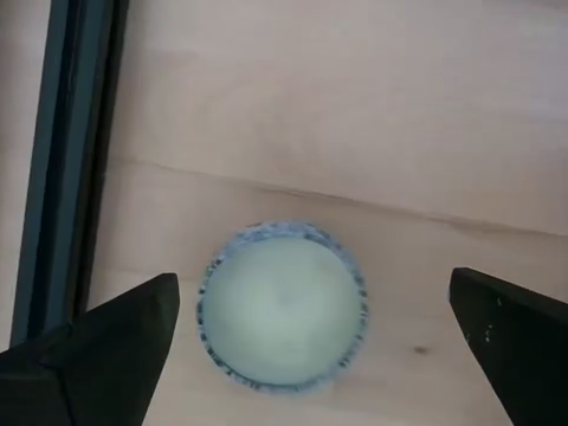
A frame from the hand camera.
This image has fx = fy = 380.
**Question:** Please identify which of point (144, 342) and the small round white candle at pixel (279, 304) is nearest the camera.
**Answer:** point (144, 342)

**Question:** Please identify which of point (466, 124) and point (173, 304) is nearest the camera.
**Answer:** point (173, 304)

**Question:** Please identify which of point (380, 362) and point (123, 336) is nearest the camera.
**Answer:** point (123, 336)

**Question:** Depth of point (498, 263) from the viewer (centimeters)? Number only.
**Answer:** 16.6

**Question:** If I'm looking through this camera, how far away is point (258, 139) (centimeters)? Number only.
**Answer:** 16.0

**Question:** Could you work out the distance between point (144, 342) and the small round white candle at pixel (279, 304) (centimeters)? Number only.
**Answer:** 5.9

